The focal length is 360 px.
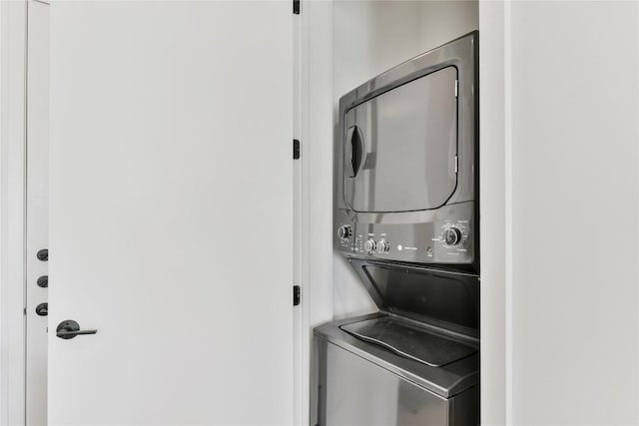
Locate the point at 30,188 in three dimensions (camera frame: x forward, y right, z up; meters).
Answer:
(1.47, -1.19, 0.10)

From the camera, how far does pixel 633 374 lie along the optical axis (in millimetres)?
560

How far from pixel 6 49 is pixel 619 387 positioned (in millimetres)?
2150

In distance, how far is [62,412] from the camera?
1.17 metres

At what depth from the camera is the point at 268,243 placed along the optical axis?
4.71ft

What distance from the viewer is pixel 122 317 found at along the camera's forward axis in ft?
4.05

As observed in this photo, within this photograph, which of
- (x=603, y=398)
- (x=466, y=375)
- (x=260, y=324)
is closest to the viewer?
(x=603, y=398)

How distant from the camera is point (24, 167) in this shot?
1.46 metres

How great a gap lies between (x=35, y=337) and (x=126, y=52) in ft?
4.02

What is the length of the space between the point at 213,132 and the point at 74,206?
0.52 m

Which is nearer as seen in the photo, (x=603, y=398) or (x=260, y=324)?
(x=603, y=398)

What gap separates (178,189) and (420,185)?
2.80 feet

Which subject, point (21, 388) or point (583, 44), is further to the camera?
point (21, 388)

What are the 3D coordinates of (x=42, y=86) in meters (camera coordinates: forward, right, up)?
(1.51, -1.17, 0.54)

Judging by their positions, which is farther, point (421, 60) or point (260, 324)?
point (260, 324)

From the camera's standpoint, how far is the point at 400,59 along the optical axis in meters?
1.70

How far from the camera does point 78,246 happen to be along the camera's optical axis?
1.18m

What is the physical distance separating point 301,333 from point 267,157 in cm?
75

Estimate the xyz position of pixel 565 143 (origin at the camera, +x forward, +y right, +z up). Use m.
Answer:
(0.65, 0.45, 0.13)

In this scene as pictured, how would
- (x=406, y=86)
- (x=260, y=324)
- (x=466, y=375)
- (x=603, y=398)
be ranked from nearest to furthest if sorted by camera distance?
(x=603, y=398) < (x=466, y=375) < (x=406, y=86) < (x=260, y=324)

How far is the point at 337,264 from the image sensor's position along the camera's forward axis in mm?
1626

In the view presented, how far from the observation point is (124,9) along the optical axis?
4.09 feet

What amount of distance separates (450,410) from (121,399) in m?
1.08
